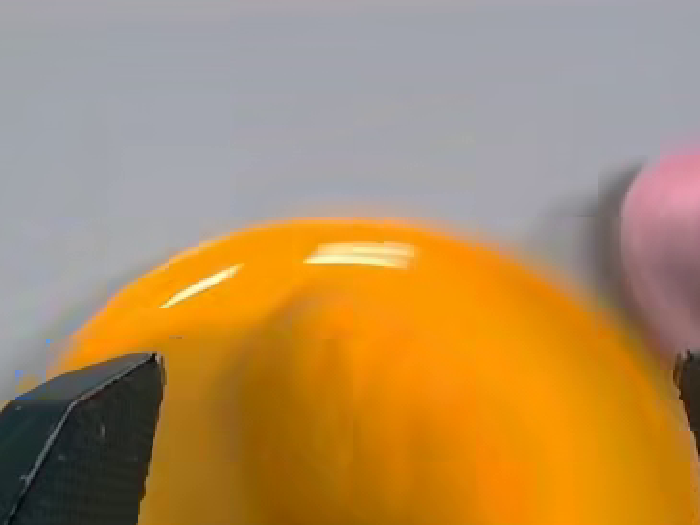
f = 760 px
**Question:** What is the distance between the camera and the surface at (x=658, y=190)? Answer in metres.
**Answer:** 0.333 m

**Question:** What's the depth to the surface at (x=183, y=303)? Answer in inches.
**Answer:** 10.0 in

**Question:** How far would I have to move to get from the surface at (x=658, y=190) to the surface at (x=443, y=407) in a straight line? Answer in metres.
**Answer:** 0.193 m

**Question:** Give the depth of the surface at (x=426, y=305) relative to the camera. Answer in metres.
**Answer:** 0.270 m

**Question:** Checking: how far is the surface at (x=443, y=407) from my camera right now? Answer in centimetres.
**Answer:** 19.1 cm

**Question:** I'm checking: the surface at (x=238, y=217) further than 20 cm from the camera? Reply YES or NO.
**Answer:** YES

